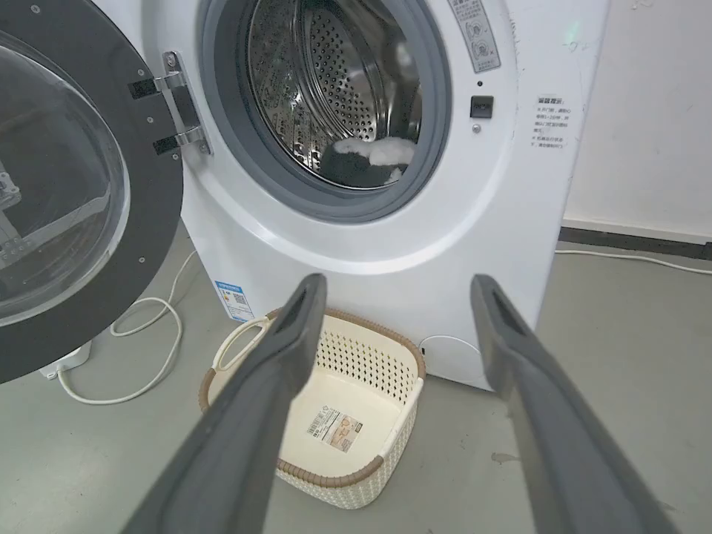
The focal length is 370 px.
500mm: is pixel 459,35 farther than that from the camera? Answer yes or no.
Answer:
no
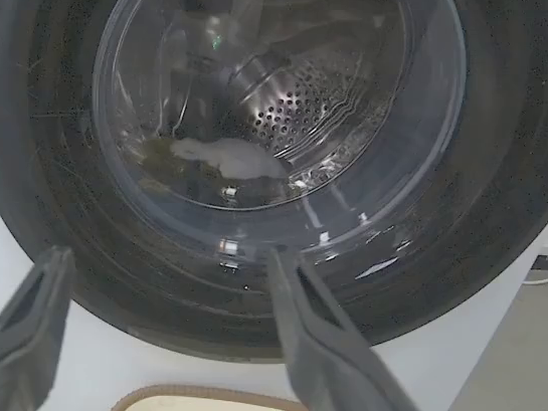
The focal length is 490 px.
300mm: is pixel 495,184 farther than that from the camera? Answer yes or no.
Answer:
yes
